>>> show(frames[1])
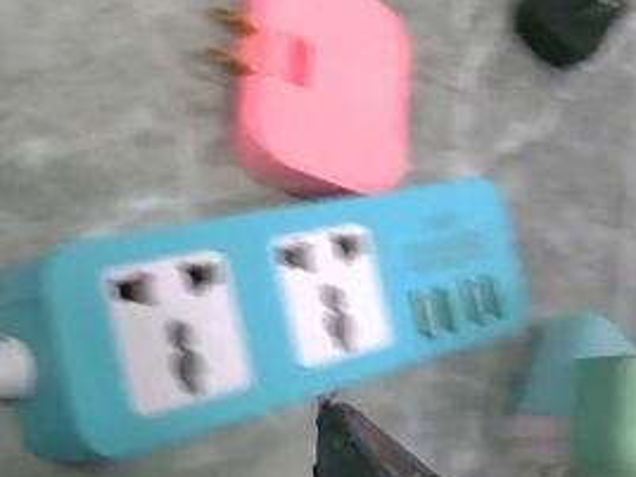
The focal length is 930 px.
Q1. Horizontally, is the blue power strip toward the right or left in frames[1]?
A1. Left

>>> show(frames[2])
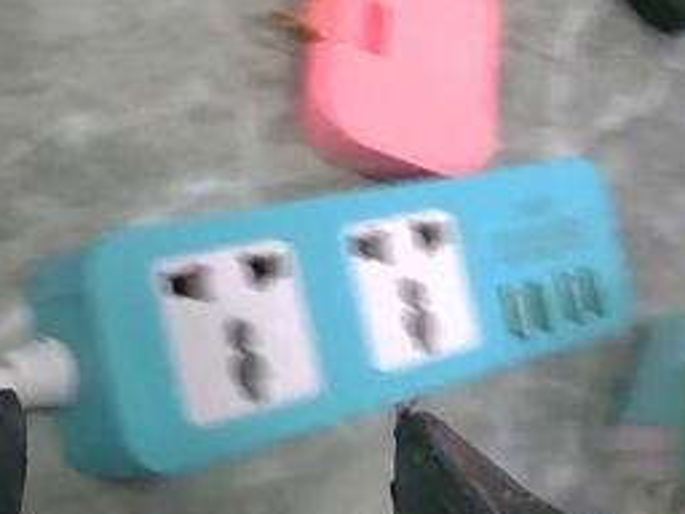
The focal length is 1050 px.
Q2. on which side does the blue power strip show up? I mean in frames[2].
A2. Left

